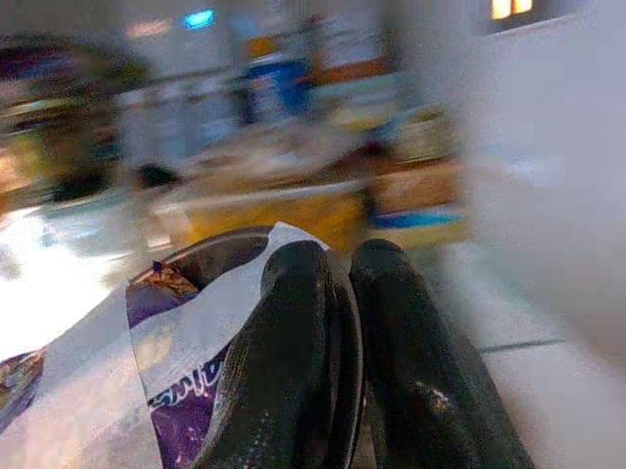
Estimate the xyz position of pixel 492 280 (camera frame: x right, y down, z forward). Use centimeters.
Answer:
(11.6, 3.0, 26.0)

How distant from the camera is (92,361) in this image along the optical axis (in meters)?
0.134

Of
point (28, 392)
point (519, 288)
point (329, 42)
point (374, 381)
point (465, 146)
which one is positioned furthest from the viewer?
point (329, 42)

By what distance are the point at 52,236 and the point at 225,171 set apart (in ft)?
0.580

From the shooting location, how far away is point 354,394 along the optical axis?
0.071m

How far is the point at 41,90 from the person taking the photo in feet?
1.126

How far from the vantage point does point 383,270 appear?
0.253 feet

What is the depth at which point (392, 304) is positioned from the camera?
0.224 feet

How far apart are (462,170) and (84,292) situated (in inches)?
13.69

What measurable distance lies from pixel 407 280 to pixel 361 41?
1.137 ft

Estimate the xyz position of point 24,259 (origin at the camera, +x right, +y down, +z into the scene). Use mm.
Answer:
(-247, 22, 341)

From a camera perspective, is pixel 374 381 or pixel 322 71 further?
pixel 322 71

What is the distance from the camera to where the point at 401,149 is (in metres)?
0.302

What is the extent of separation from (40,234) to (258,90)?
0.772 ft

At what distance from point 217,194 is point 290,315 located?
0.246 meters

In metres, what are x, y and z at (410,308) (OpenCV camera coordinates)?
(0.016, 0.012, 0.067)

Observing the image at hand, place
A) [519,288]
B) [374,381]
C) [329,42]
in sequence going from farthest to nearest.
[329,42], [519,288], [374,381]

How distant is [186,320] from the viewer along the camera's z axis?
133 mm

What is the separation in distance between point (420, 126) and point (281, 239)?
192mm

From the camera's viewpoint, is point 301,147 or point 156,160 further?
point 156,160

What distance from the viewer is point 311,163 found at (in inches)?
11.06

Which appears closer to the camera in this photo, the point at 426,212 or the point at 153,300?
the point at 153,300

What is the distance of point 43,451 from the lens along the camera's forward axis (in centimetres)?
11.2
